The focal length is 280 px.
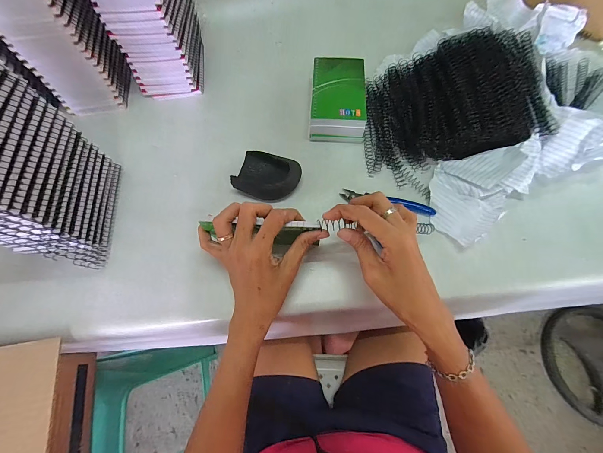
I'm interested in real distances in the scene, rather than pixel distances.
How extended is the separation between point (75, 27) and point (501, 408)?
2.156 feet

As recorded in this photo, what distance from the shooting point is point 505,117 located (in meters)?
0.365

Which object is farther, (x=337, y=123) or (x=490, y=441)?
(x=337, y=123)

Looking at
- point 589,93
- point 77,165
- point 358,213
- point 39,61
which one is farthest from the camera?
point 589,93

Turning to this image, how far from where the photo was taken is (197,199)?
406 millimetres

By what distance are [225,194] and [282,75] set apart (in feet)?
0.784

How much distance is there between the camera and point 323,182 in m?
0.412

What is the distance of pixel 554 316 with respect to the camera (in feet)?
3.503

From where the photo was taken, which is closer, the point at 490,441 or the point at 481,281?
the point at 490,441

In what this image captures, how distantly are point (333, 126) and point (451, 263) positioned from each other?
0.809 feet

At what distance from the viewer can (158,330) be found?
0.345 metres

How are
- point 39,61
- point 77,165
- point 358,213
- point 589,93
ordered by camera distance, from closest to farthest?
point 358,213 < point 77,165 < point 39,61 < point 589,93

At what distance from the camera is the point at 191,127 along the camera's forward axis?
0.454 m

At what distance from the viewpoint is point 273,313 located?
1.006 feet

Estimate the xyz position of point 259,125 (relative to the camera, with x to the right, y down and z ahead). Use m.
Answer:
(-0.068, -0.161, 0.454)

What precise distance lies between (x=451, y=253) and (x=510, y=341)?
0.966 metres

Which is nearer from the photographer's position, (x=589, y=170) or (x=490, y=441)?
(x=490, y=441)

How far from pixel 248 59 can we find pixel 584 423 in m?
1.443

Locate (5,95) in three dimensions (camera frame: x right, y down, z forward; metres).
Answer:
(-0.272, -0.120, 0.260)

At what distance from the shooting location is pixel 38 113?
292 mm

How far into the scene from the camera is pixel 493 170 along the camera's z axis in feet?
1.212

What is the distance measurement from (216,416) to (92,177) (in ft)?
1.049

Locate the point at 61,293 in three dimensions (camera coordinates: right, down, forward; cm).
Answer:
(-29.6, 8.2, 34.9)
